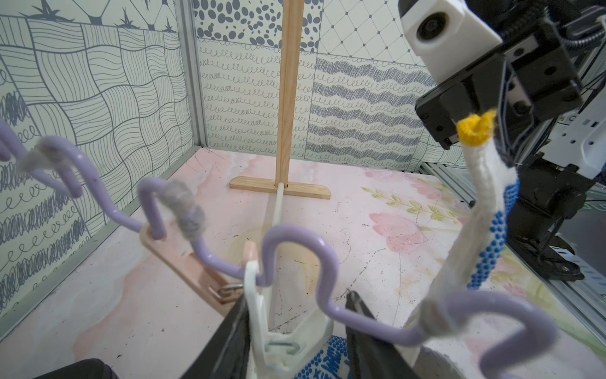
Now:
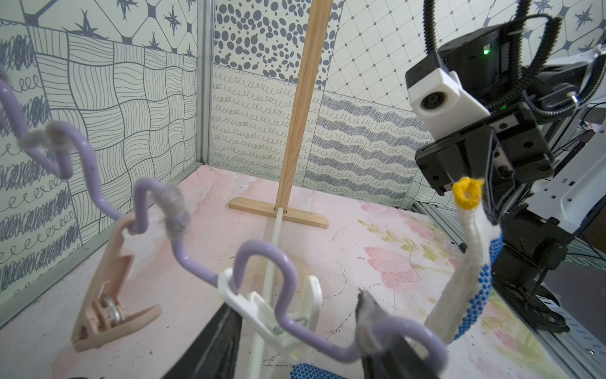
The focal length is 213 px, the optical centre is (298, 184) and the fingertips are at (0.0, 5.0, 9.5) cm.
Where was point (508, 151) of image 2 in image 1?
[526, 82]
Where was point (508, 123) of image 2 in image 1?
[526, 48]
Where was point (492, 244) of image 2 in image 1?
[507, 191]
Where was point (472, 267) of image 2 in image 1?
[482, 217]
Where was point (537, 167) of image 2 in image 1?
[561, 98]
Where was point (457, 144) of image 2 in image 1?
[463, 81]
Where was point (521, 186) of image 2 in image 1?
[541, 126]
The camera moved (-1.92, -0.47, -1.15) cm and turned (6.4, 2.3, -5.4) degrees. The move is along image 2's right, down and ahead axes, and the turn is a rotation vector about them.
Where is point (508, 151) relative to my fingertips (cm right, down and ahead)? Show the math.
In image 1: (526, 82)
Lens distortion: small, but non-square pixels can throw off triangulation
Depth by eye ≈ 20.7 cm
Right of the camera ≈ 20.5 cm
Down from the camera ≈ -3.0 cm
From the fingertips = (right, down, depth) - fingertips = (20.5, -3.0, 20.7) - (0.0, 5.0, 9.5) = (20.5, -8.0, 11.2) cm
Between the fingers? no
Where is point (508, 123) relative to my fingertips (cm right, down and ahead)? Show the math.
In image 1: (526, 48)
Lens distortion: small, but non-square pixels can throw off triangulation
Depth by eye ≈ 20.1 cm
Right of the camera ≈ 19.9 cm
Down from the camera ≈ -5.4 cm
From the fingertips = (right, down, depth) - fingertips = (19.9, -5.4, 20.1) - (0.0, 5.0, 9.5) = (19.9, -10.4, 10.6) cm
Between the fingers? no
